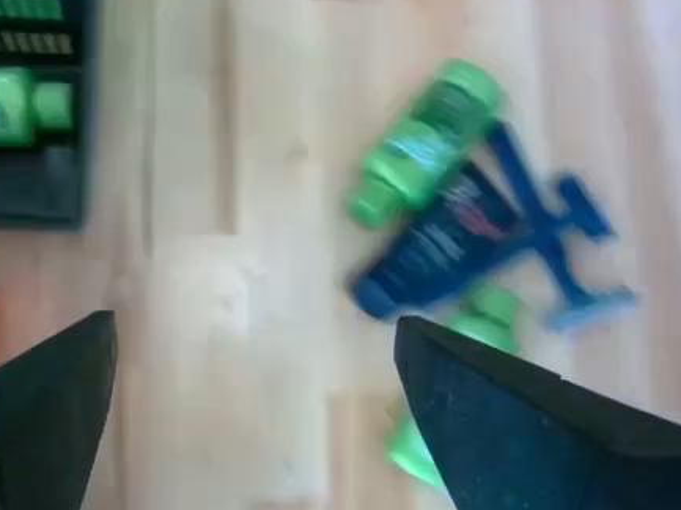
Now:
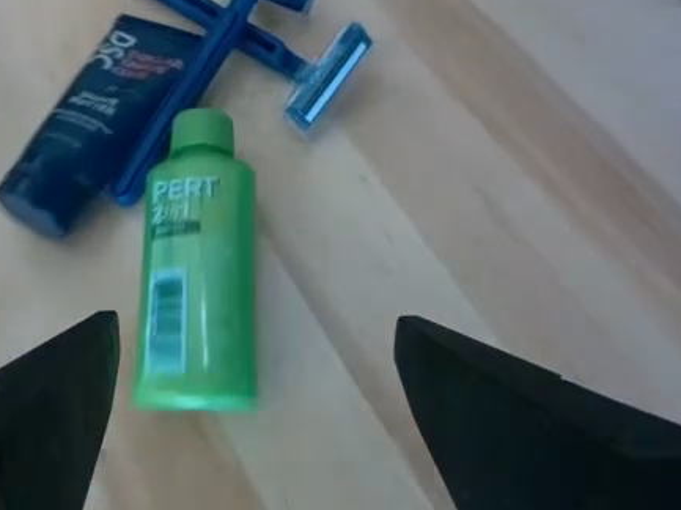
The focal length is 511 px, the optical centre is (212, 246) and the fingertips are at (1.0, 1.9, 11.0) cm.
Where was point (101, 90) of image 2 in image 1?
[450, 232]
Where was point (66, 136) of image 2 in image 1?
[421, 258]
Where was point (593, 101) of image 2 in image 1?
out of view
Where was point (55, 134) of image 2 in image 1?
[414, 252]
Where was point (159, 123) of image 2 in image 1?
[474, 281]
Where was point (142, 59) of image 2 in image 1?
[473, 210]
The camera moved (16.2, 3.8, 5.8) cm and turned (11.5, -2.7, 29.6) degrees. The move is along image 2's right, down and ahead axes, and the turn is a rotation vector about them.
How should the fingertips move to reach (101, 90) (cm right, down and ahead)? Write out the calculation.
Match in image 1: (450, 232)
Lens distortion: small
Without the rotation = (450, 232) rotated by (-11.5, 2.7, -29.6) degrees = (464, 207)
Parallax in x = 464 - 101 = 363 px
Pixels from centre = 464 - 212 = 252 px
Depth = (focal length * move right - pixels from centre * move ahead) / parallax = (511 * 16.2 - 252 * 5.8) / 363 = (8278.2 - 1461.6) / 363 = 6816.6 / 363 = 18.8 cm
Right of the camera = (x - centre x) * depth / focal length = (101 - 212) * 18.8 / 511 = -4.1 cm
Down from the camera = (y - centre y) * depth / focal length = (90 - 246) * 18.8 / 511 = -5.7 cm
Offset = (right, down, depth) - fingertips = (-4.1, -5.7, 18.8) - (1.0, 1.9, 11.0) = (-5.1, -7.6, 7.8) cm
Between the fingers? no
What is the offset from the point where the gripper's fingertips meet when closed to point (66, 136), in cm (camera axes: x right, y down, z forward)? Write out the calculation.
Match in image 1: (421, 258)
Lens distortion: small
Without the rotation = (421, 258) rotated by (-11.5, 2.7, -29.6) degrees = (454, 244)
Parallax in x = 454 - 66 = 388 px
Pixels from centre = 454 - 212 = 242 px
Depth = (focal length * move right - pixels from centre * move ahead) / parallax = (511 * 16.2 - 242 * 5.8) / 388 = (8278.2 - 1403.6) / 388 = 6874.6 / 388 = 17.7 cm
Right of the camera = (x - centre x) * depth / focal length = (66 - 212) * 17.7 / 511 = -5.1 cm
Down from the camera = (y - centre y) * depth / focal length = (136 - 246) * 17.7 / 511 = -3.8 cm
Offset = (right, down, depth) - fingertips = (-5.1, -3.8, 17.7) - (1.0, 1.9, 11.0) = (-6.1, -5.7, 6.7) cm
Between the fingers? no
